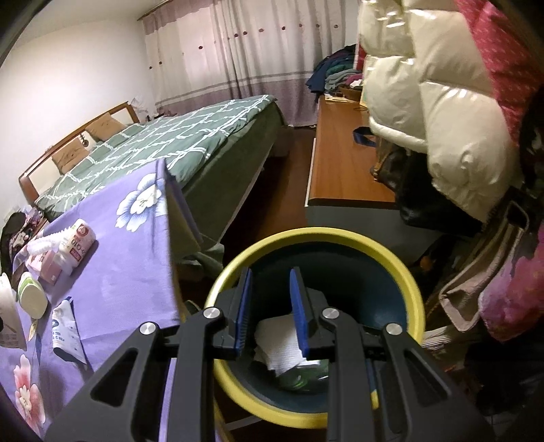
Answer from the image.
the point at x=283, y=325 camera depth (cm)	30.2
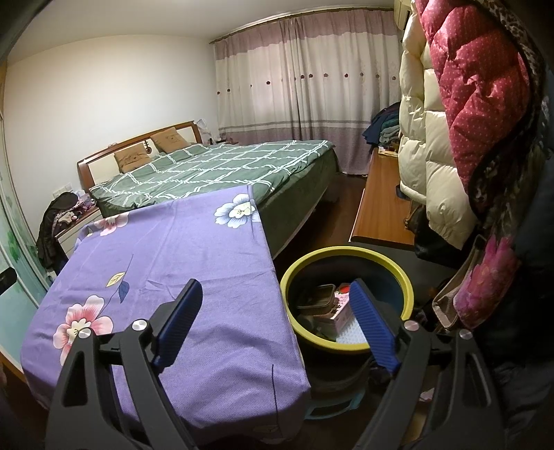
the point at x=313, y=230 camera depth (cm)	182.1
